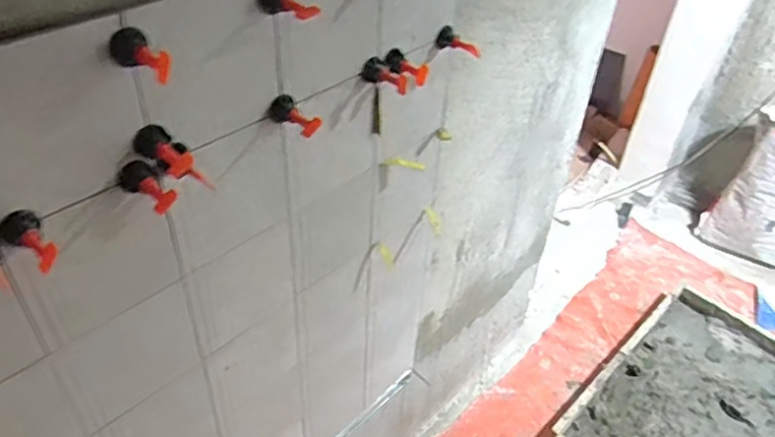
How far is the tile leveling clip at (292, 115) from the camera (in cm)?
66.1
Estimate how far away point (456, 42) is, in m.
0.810
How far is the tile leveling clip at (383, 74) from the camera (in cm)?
75.3
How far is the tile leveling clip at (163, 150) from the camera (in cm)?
56.9
